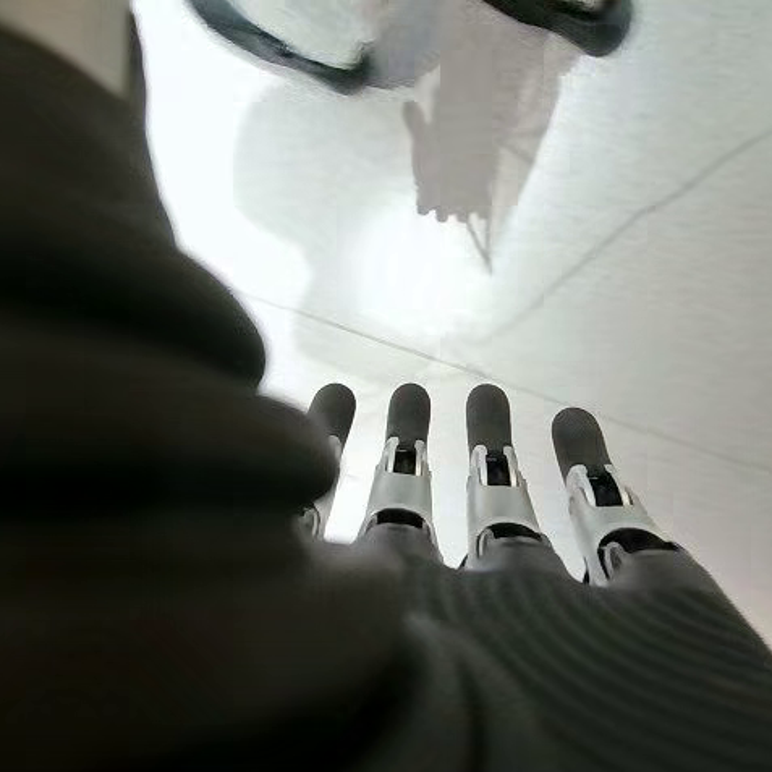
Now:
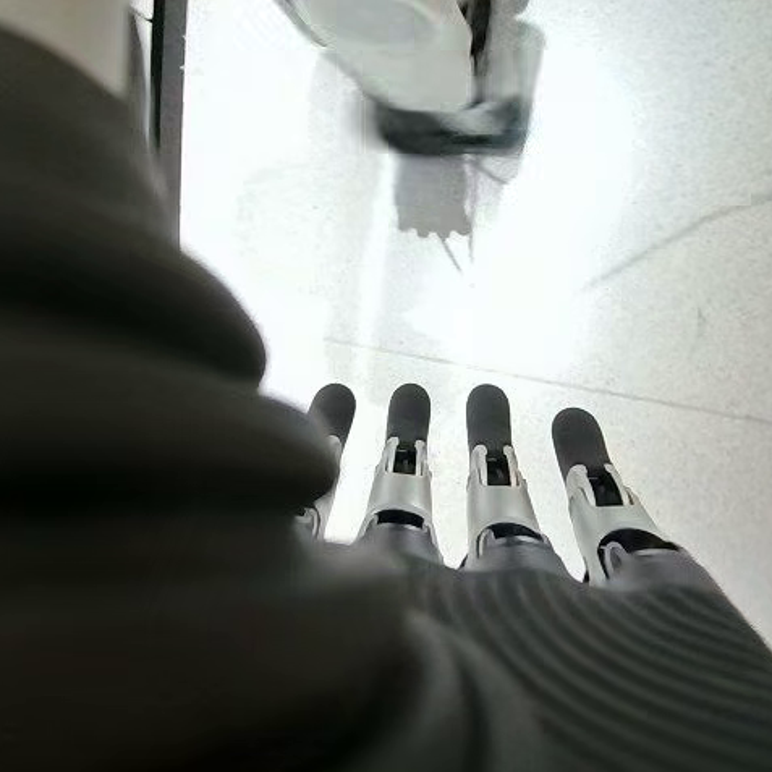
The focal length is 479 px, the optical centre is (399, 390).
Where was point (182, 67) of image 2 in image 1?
out of view
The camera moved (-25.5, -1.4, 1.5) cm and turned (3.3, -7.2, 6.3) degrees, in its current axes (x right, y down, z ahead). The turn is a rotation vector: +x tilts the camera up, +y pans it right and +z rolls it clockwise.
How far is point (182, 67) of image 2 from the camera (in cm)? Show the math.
Same point in image 1: out of view, so can't triangulate
Depth ≈ 53.5 cm
